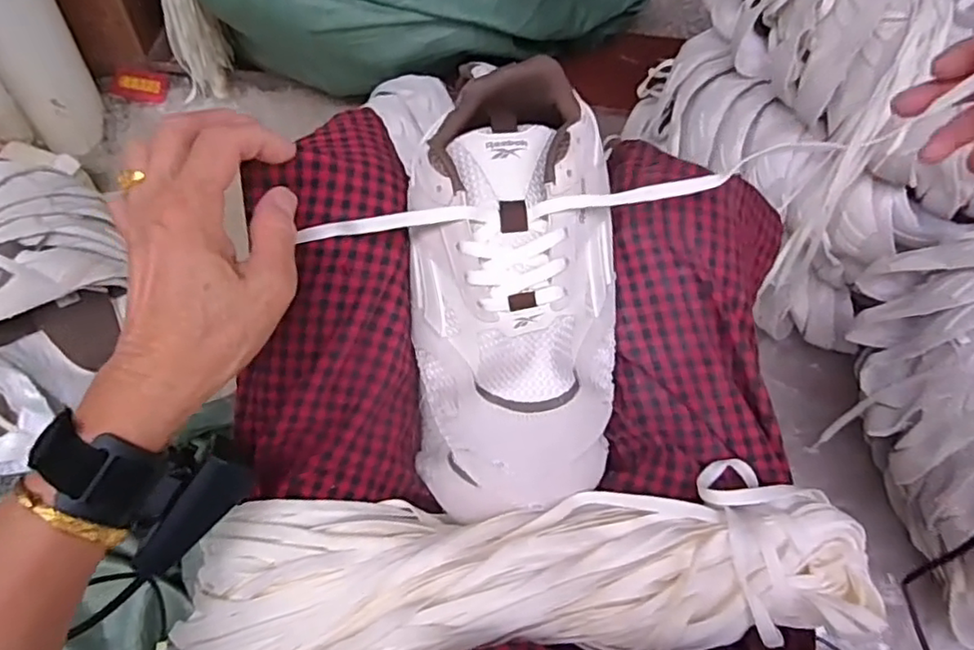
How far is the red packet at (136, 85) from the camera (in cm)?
101.2
